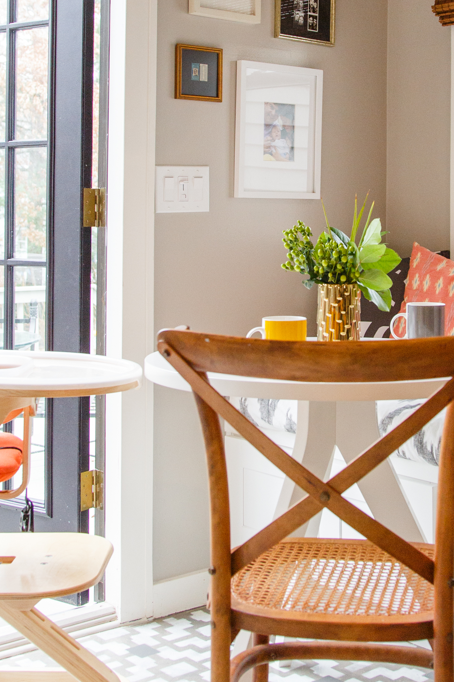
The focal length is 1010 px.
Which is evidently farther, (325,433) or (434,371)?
(325,433)

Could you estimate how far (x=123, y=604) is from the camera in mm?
2828

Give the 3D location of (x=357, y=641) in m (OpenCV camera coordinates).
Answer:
(0.19, 0.44, 1.53)

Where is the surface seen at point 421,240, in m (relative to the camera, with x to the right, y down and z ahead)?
(0.65, -0.34, 3.33)

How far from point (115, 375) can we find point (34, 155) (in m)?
1.11

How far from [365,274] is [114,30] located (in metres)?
1.10

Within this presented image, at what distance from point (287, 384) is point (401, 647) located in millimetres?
772

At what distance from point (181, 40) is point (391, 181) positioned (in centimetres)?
98

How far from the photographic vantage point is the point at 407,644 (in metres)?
2.69

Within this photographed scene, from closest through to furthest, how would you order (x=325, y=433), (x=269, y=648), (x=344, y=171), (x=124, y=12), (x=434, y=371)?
(x=434, y=371) → (x=269, y=648) → (x=325, y=433) → (x=124, y=12) → (x=344, y=171)

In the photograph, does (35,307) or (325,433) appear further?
(35,307)

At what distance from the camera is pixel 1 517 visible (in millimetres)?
2986

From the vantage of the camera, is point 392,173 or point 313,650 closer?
point 313,650

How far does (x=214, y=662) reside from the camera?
5.22 ft

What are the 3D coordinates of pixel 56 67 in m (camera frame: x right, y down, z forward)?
(-0.47, -0.75, 2.73)

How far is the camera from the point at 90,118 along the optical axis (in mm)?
2725

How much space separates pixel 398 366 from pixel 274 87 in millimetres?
1820

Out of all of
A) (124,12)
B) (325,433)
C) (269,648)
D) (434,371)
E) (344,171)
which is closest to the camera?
(434,371)

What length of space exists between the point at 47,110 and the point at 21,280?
0.49m

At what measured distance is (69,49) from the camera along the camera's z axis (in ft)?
8.89

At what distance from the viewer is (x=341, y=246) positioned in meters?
2.10

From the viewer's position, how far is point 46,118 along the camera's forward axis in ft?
9.15

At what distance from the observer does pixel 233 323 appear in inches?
119
